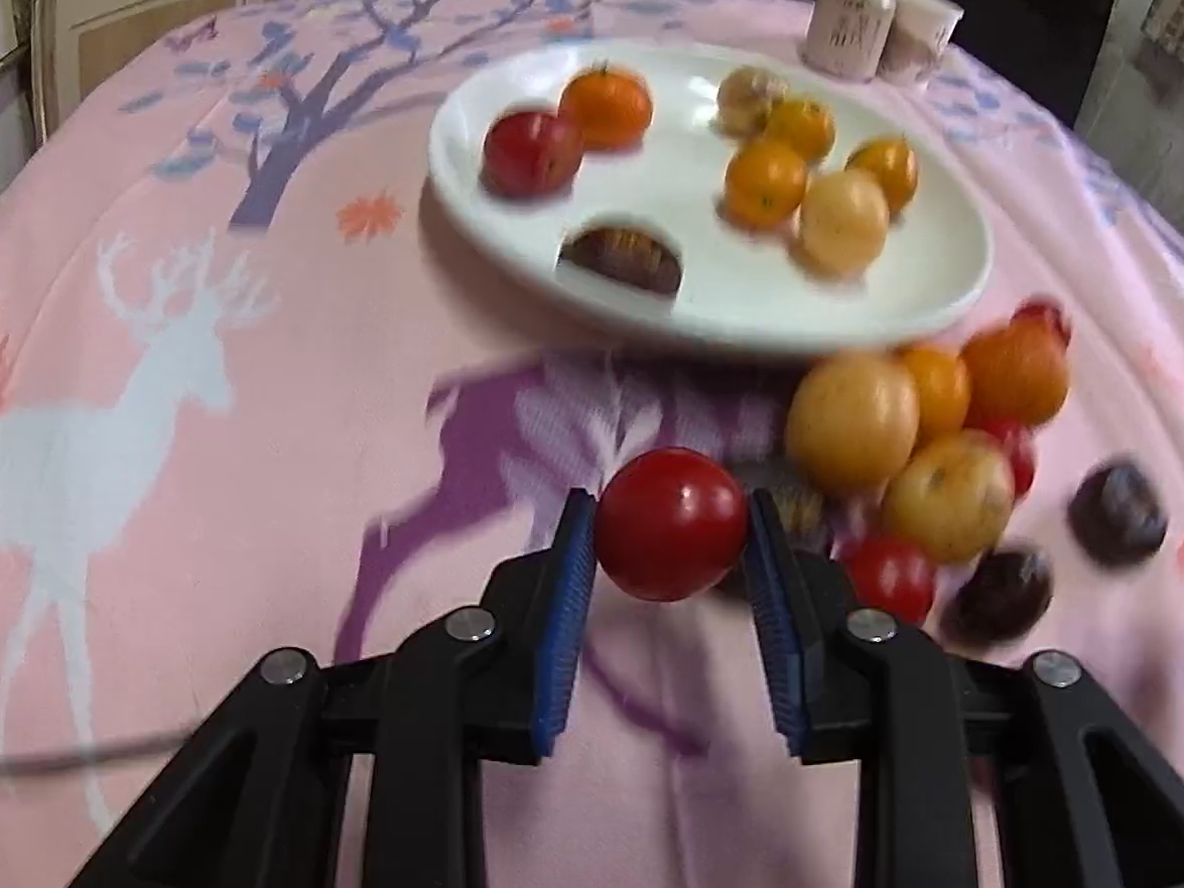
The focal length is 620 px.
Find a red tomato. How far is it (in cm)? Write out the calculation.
Position in the image: (672, 525)
Edges: (595, 525), (747, 525)
Apparent size = 747 − 595 = 152 px
Actual size ≈ 2.9 cm
Depth = focal length × actual size / apparent size = 620 × 2.9 / 152 = 11.8 cm
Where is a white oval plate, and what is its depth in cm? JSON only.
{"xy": [728, 298], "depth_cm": 23.1}
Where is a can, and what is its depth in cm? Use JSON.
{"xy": [848, 21], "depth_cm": 42.8}
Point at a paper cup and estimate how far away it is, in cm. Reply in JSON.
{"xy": [924, 36], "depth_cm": 44.6}
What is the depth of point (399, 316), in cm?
20.9
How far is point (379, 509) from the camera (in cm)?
15.9
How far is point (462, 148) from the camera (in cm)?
24.4
